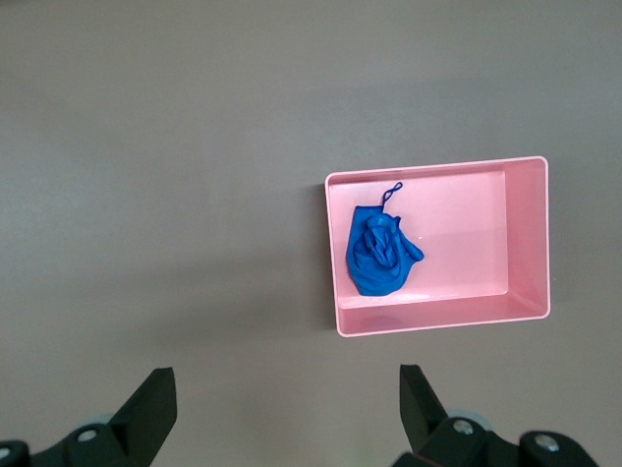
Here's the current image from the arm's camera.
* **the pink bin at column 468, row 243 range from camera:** 648 millimetres
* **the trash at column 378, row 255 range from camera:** 599 millimetres
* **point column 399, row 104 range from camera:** 621 millimetres
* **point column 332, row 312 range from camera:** 661 millimetres
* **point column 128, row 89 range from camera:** 613 millimetres
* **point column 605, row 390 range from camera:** 684 millimetres
